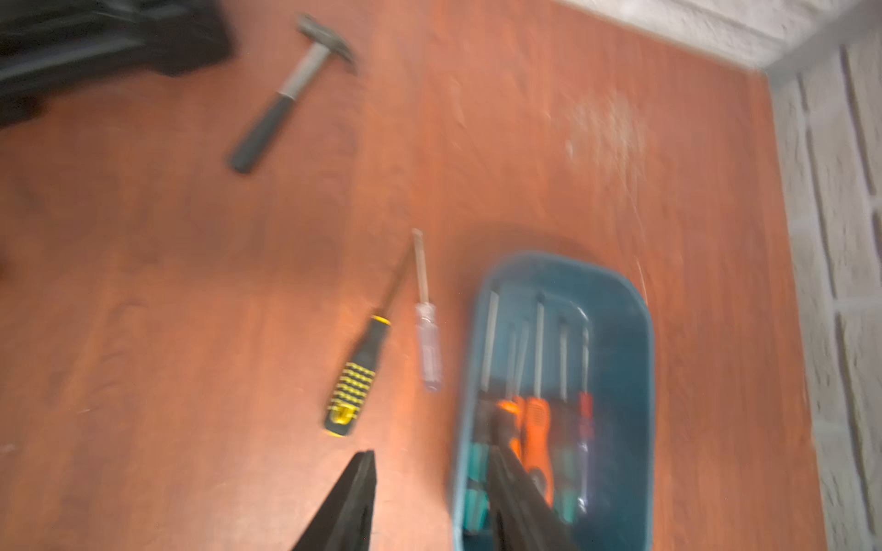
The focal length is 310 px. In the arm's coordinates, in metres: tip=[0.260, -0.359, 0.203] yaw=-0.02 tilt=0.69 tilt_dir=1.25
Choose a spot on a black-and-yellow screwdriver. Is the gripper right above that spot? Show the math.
Black-and-yellow screwdriver: at (359, 370)
Where the gripper would land: (384, 378)
Gap right in the image ≈ -0.022 m
Gap up in the image ≈ 0.010 m
Image right, in the arm's axes = (cos(yaw), sin(yaw)) = (cos(-0.02), sin(-0.02)) = (1.000, -0.020)
Image up, in the arm's axes = (-sin(yaw), cos(yaw)) = (0.020, 1.000)
Move = gap right · image right + gap up · image up = -0.022 · (1.000, -0.020) + 0.010 · (0.020, 1.000) = (-0.022, 0.010) m
New position = tip + move = (0.260, -0.359) + (-0.022, 0.010) = (0.238, -0.349) m
Length of the move = √((-0.022)² + 0.010²) = 0.024 m
Lined up (within 0.02 m)? 0.024 ≥ 0.02, so no
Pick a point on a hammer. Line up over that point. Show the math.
Hammer: at (329, 44)
Where the gripper would land: (384, 378)
Gap right in the image ≈ -0.066 m
Gap up in the image ≈ 0.309 m
Image right, in the arm's axes = (cos(yaw), sin(yaw)) = (cos(-0.02), sin(-0.02)) = (1.000, -0.020)
Image up, in the arm's axes = (-sin(yaw), cos(yaw)) = (0.020, 1.000)
Move = gap right · image right + gap up · image up = -0.066 · (1.000, -0.020) + 0.309 · (0.020, 1.000) = (-0.060, 0.310) m
New position = tip + move = (0.260, -0.359) + (-0.060, 0.310) = (0.200, -0.049) m
Length of the move = √((-0.060)² + 0.310²) = 0.316 m
Lined up before the move (within 0.02 m)? 0.316 ≥ 0.02, so no
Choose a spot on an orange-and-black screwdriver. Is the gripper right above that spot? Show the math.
Orange-and-black screwdriver: at (537, 416)
Where the gripper would land: (384, 378)
Gap right in the image ≈ 0.138 m
Gap up in the image ≈ -0.032 m
Image right, in the arm's axes = (cos(yaw), sin(yaw)) = (cos(-0.02), sin(-0.02)) = (1.000, -0.020)
Image up, in the arm's axes = (-sin(yaw), cos(yaw)) = (0.020, 1.000)
Move = gap right · image right + gap up · image up = 0.138 · (1.000, -0.020) + (-0.032) · (0.020, 1.000) = (0.137, -0.035) m
New position = tip + move = (0.260, -0.359) + (0.137, -0.035) = (0.397, -0.394) m
Length of the move = √(0.137² + (-0.035)²) = 0.141 m
Lined up (within 0.02 m)? 0.141 ≥ 0.02, so no
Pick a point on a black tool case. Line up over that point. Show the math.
Black tool case: at (136, 27)
Where the gripper would land: (384, 378)
Gap right in the image ≈ -0.199 m
Gap up in the image ≈ 0.252 m
Image right, in the arm's axes = (cos(yaw), sin(yaw)) = (cos(-0.02), sin(-0.02)) = (1.000, -0.020)
Image up, in the arm's axes = (-sin(yaw), cos(yaw)) = (0.020, 1.000)
Move = gap right · image right + gap up · image up = -0.199 · (1.000, -0.020) + 0.252 · (0.020, 1.000) = (-0.194, 0.256) m
New position = tip + move = (0.260, -0.359) + (-0.194, 0.256) = (0.066, -0.103) m
Length of the move = √((-0.194)² + 0.256²) = 0.321 m
Lined up before the move (within 0.02 m)? 0.321 ≥ 0.02, so no
